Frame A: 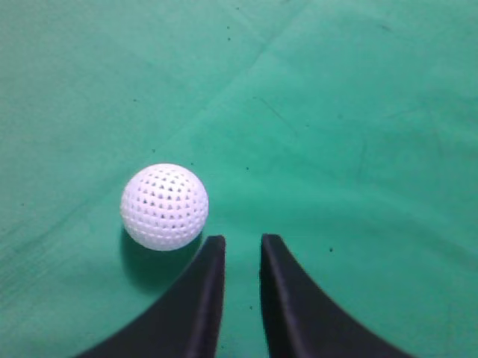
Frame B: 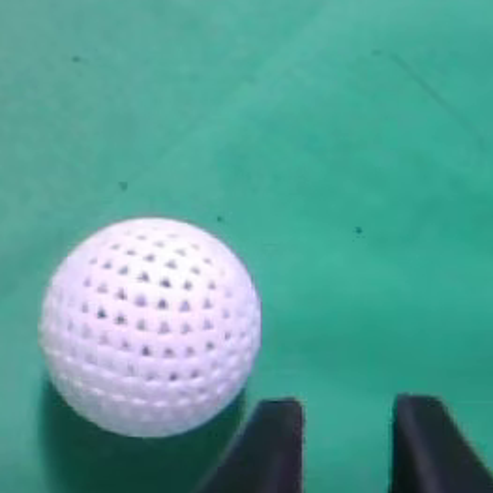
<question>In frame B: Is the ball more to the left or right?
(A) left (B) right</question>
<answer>(A) left</answer>
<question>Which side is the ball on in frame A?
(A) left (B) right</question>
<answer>(A) left</answer>
